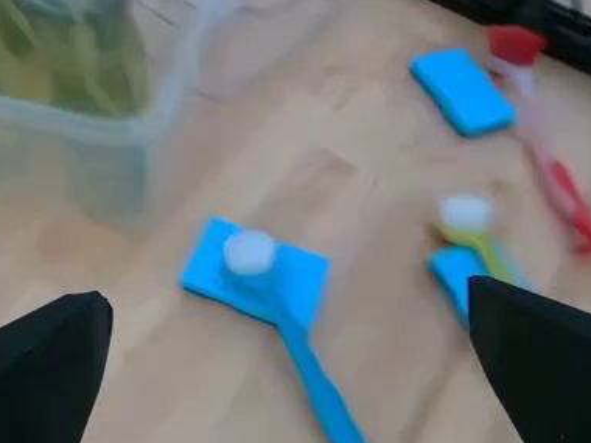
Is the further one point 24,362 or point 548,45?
point 548,45

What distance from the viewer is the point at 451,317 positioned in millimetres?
410

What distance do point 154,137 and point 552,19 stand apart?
536 millimetres

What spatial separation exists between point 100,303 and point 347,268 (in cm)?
33.1

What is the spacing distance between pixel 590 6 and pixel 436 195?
39.1 cm

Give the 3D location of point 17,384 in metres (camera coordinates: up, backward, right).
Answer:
(-0.023, -0.068, -0.039)

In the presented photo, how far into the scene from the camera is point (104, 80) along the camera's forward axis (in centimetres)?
30.3

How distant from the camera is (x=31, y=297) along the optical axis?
359 millimetres

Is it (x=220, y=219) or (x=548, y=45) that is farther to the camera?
(x=548, y=45)

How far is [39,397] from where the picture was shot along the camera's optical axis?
7.4 centimetres

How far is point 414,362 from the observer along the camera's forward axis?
0.386m

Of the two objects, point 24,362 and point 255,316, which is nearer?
point 24,362

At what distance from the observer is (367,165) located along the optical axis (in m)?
0.478

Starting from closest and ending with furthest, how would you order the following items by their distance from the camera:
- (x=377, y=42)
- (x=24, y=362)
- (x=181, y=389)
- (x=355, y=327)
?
(x=24, y=362), (x=181, y=389), (x=355, y=327), (x=377, y=42)

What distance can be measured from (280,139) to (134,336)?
226 mm

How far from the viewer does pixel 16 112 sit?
0.265m

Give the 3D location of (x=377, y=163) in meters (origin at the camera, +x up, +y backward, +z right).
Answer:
(0.054, -0.481, 0.075)

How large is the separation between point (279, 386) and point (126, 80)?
234 mm

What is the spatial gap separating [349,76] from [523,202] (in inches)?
8.25

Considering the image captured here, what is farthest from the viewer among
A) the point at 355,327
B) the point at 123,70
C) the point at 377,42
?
the point at 377,42

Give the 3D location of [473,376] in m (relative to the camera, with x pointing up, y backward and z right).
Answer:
(-0.114, -0.388, 0.129)

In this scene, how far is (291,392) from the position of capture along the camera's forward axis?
0.359 m

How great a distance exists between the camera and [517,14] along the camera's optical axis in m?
0.584
